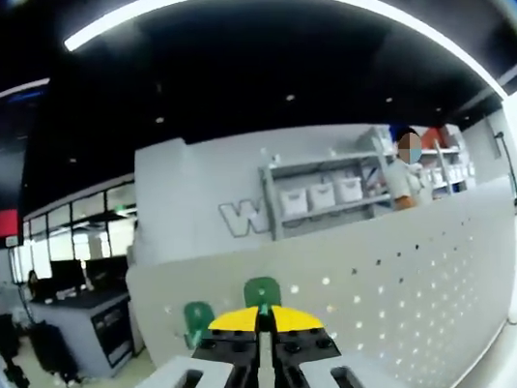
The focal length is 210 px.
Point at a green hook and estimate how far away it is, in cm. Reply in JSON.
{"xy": [260, 291], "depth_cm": 12.8}
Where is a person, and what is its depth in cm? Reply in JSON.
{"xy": [403, 168], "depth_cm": 127.6}
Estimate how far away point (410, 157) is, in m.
1.201
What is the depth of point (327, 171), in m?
2.710
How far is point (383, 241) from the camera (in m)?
0.155
